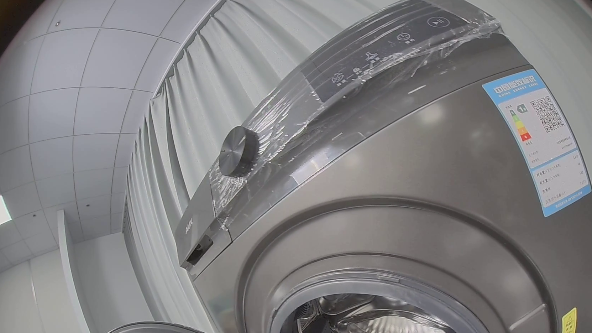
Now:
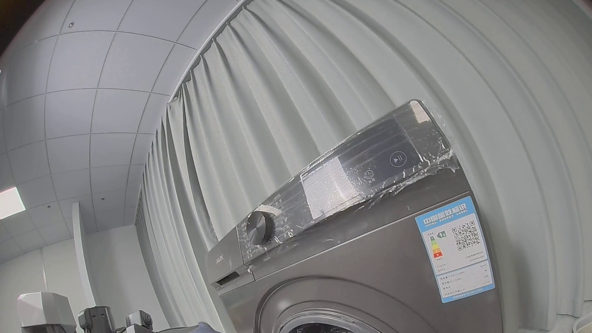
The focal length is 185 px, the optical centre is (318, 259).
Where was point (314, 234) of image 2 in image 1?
[323, 132]
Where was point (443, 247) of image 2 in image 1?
[528, 126]
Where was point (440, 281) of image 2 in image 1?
[538, 180]
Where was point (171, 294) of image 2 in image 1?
[160, 300]
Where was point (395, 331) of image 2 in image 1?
[471, 287]
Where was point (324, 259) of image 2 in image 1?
[343, 168]
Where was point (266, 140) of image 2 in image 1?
hidden
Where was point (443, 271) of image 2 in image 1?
[538, 163]
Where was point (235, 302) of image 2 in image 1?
[211, 286]
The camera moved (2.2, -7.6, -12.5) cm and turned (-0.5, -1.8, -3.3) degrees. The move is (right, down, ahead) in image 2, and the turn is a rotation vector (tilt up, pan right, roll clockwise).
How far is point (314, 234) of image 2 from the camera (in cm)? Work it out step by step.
In image 1: (323, 132)
Lens distortion: too large to triangulate
Estimated depth ~ 26.3 cm
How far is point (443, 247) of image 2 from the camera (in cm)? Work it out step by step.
In image 1: (528, 126)
Lens distortion: too large to triangulate
Estimated depth ~ 18.6 cm
